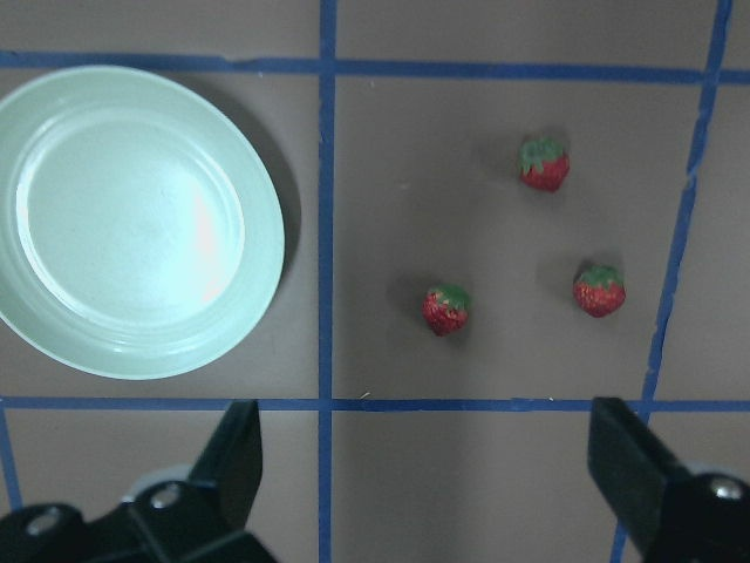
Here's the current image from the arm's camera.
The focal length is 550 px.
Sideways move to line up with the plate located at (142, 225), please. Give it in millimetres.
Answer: left by 172
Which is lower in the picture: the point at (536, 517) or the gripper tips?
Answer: the point at (536, 517)
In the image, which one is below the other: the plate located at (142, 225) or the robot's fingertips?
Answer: the robot's fingertips
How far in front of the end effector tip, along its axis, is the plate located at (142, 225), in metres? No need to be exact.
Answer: 0.20
